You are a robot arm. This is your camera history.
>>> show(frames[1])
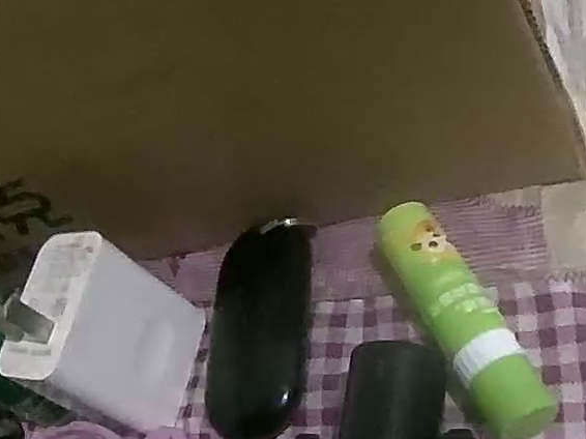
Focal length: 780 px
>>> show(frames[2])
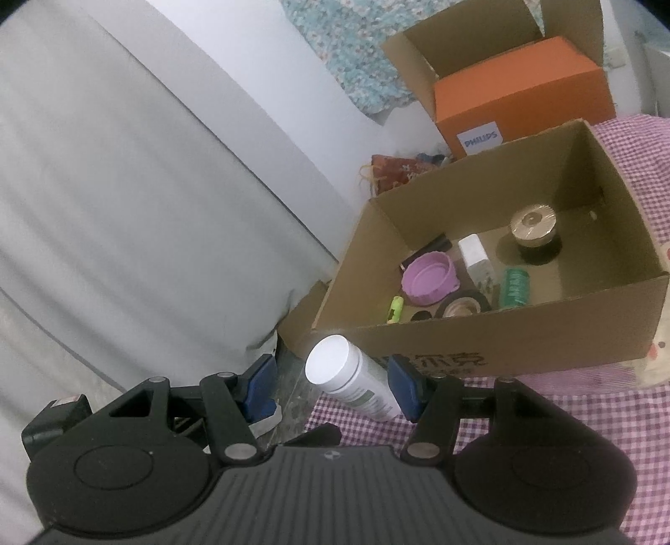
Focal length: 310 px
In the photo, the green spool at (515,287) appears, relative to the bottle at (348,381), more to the right.
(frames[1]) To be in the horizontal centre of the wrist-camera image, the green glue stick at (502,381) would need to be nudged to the left.
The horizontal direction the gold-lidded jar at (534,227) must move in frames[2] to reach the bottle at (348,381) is left.
